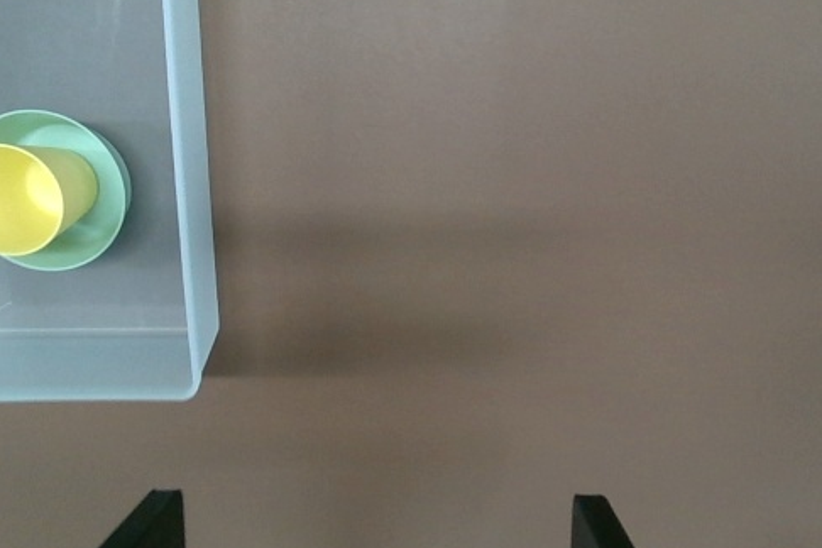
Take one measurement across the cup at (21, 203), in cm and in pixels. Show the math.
Physical size ≈ 7.7 cm
Edge pixels: (21, 146), (21, 256)
Size in the image = 256 - 146 = 110 px
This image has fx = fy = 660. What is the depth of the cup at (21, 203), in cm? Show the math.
Depth = focal length · physical size / size in the image = 660 · 7.7 / 110 = 46.2 cm
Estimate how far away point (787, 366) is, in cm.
61.4
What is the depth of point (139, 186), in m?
0.535
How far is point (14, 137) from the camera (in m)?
0.505
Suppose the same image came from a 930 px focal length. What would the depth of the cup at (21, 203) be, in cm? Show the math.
Depth = focal length · physical size / size in the image = 930 · 7.7 / 110 = 65.1 cm
